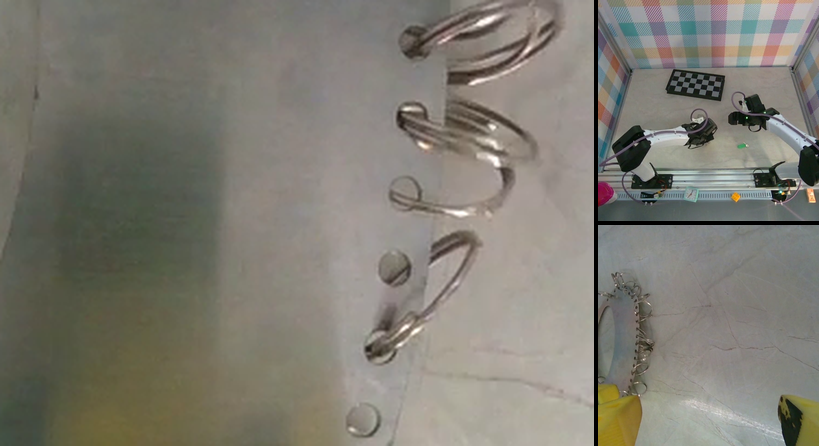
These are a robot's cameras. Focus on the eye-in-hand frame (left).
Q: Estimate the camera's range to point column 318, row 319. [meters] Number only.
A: 0.122
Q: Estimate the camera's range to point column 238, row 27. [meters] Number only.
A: 0.115
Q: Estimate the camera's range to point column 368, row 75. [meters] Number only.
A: 0.121
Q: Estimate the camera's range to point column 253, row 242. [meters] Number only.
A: 0.119
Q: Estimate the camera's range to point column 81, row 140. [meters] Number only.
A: 0.110
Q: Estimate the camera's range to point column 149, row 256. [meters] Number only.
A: 0.115
